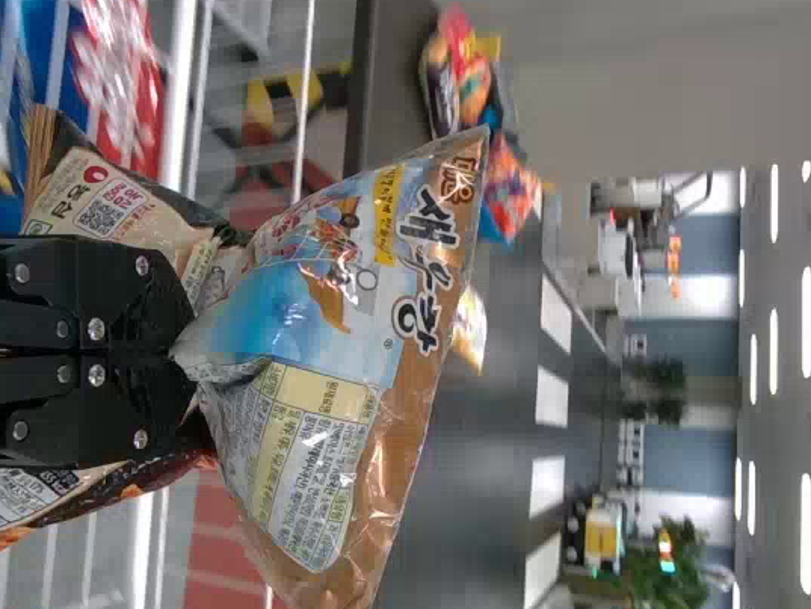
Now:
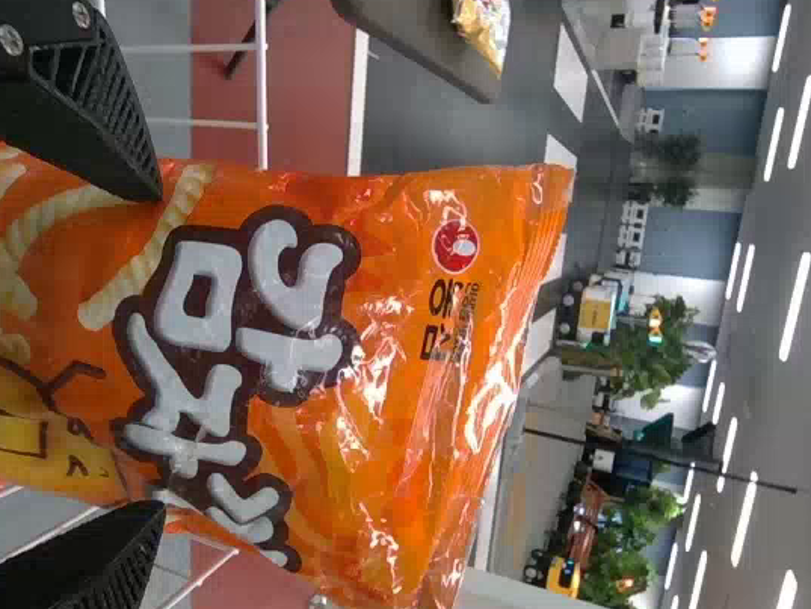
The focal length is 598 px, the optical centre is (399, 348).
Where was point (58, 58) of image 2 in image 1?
on the gripper
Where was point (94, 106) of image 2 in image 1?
moved
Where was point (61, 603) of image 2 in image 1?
on the gripper
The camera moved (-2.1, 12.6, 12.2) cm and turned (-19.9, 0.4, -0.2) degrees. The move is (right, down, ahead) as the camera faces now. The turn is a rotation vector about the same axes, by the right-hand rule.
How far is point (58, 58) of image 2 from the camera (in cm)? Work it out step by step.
Match in image 1: it moves with the camera, so can't triangulate
Depth by eye ≈ 11.2 cm
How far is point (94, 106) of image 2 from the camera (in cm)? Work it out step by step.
Match in image 1: it moved, so can't triangulate
Depth by eye ≈ 12.4 cm
